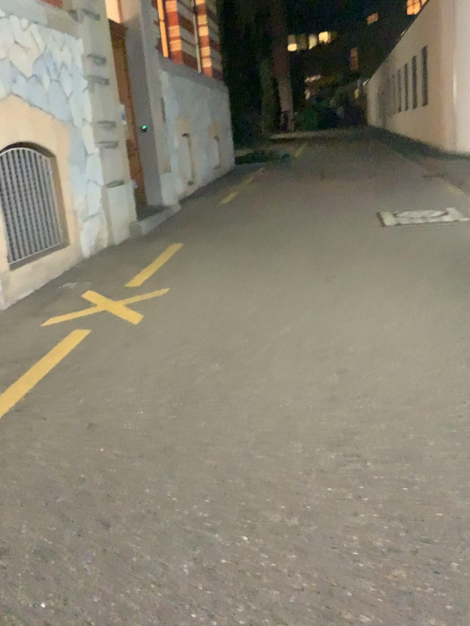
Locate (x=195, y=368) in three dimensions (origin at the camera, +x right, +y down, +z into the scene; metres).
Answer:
(-0.24, 0.34, 3.81)

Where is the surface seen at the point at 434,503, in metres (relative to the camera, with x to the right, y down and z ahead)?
(0.76, 0.73, 2.38)

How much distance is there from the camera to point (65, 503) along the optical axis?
2.57m

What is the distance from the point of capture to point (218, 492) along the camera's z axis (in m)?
2.56

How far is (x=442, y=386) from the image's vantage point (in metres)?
3.33

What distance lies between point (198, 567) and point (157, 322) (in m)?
2.63

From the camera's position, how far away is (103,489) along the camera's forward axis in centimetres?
265

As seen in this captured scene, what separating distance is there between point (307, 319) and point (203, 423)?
159 centimetres

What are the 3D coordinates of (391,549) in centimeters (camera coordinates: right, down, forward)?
(54, 82, 216)

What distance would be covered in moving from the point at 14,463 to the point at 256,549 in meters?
1.32

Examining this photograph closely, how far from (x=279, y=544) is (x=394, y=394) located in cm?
132

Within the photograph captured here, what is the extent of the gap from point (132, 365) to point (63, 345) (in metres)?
0.69

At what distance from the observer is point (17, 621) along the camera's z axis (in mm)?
1980

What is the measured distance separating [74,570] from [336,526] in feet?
3.09

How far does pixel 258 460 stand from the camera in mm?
2761

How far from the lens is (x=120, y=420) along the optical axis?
323 centimetres

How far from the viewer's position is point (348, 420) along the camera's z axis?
3.05 meters

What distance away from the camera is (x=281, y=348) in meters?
4.01
